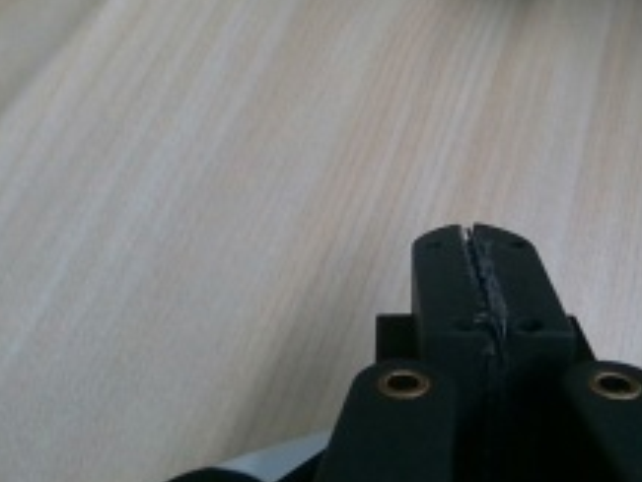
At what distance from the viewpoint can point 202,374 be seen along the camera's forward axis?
122mm

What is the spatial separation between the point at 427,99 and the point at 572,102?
0.04 meters

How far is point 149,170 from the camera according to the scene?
0.463 feet

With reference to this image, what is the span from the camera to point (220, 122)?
0.15 metres

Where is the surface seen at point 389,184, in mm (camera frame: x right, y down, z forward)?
(16, -13, 145)

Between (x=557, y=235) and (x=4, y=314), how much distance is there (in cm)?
11.4

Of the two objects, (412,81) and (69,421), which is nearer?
(69,421)

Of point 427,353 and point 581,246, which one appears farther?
point 581,246

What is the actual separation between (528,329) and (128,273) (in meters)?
0.08

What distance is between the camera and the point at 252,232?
137mm

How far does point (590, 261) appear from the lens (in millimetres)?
141

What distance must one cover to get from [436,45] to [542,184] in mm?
48

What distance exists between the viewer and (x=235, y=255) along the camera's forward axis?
0.439ft

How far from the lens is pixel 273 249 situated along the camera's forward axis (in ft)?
0.44

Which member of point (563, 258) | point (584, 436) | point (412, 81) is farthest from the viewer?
point (412, 81)

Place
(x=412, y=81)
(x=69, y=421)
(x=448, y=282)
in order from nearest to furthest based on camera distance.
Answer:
(x=448, y=282) < (x=69, y=421) < (x=412, y=81)

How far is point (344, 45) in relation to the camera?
0.16 meters

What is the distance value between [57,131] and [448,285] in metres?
0.10

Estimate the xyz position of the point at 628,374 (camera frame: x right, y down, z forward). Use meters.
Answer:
(0.035, 0.015, 0.069)

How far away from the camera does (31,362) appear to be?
121 mm

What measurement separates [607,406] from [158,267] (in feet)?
0.30

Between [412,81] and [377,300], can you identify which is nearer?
[377,300]

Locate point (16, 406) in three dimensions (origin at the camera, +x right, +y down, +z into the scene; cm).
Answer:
(-5.1, 2.8, 11.7)
